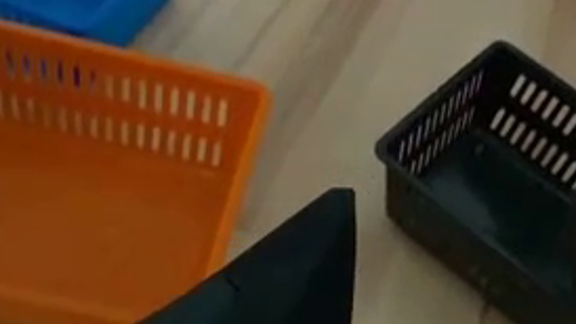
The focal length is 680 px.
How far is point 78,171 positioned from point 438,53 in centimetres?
21.5

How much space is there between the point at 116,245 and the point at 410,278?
13.1 cm

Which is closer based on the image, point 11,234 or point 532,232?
point 11,234

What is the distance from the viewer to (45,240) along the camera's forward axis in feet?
1.013

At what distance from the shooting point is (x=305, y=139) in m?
0.359

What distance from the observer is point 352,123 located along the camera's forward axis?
0.370 metres

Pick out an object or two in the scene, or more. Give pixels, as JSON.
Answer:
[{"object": "black basket", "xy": [562, 188]}]

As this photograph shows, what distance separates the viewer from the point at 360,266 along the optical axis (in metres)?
0.319

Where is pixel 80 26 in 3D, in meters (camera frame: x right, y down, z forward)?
(-0.086, -0.058, 0.305)

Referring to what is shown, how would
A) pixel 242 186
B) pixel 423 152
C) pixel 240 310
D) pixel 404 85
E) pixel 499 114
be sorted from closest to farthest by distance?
pixel 240 310 < pixel 242 186 < pixel 423 152 < pixel 499 114 < pixel 404 85

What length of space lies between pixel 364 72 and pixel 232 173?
112 mm

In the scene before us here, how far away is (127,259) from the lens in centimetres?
30.8

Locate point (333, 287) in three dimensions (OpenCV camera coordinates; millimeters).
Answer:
(6, 16, 88)

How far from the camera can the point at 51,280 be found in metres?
0.299

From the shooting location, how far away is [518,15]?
1.462 feet

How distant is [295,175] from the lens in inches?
13.56

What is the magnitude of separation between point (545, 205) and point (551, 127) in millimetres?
42

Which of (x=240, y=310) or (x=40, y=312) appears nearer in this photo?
(x=240, y=310)
